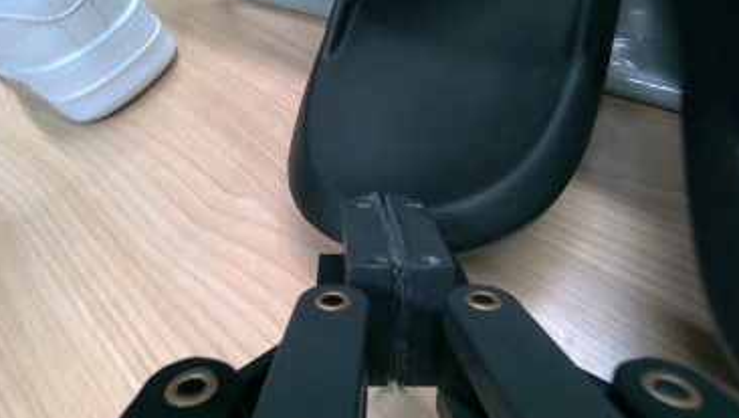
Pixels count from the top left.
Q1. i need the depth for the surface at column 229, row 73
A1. about 24.1 cm

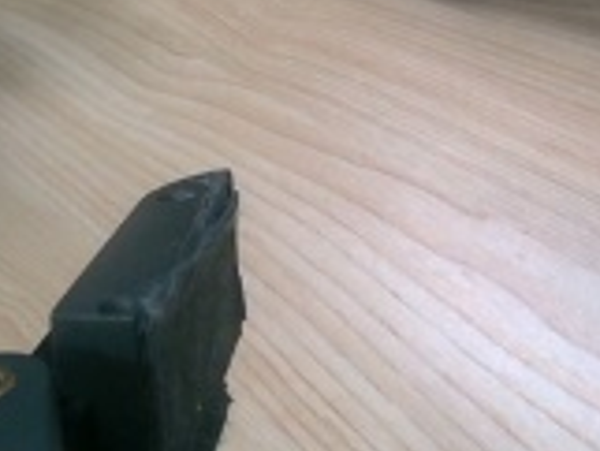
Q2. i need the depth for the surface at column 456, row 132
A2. about 25.5 cm

